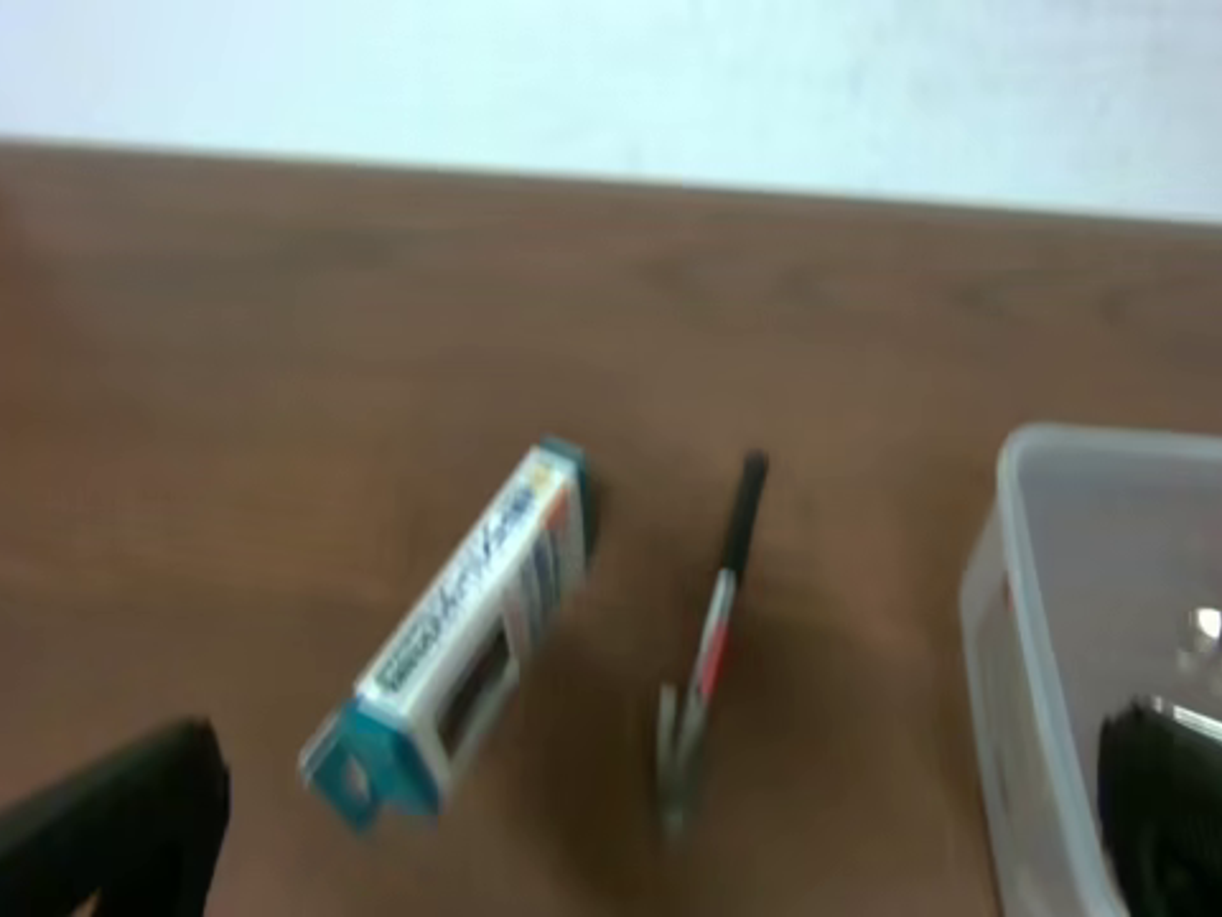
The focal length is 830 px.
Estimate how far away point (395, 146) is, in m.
0.594
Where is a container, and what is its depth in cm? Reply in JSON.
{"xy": [1154, 526], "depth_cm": 34.5}
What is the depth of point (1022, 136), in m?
0.550
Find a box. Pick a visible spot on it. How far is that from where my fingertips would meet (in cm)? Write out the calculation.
Where the fingertips would meet: at (680, 753), depth ≈ 9.5 cm
Box: at (385, 755), depth ≈ 26.8 cm
Ahead = object depth - fingertip depth = 26.8 - 9.5 = 17.3 cm
Right of the fingertips ≈ -9.8 cm
Down from the fingertips ≈ 6.2 cm
Total distance = √(ahead² + right² + down²) = √(17.3² + (-9.8)² + 6.2²) = 20.8 cm
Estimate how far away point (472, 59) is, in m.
0.539
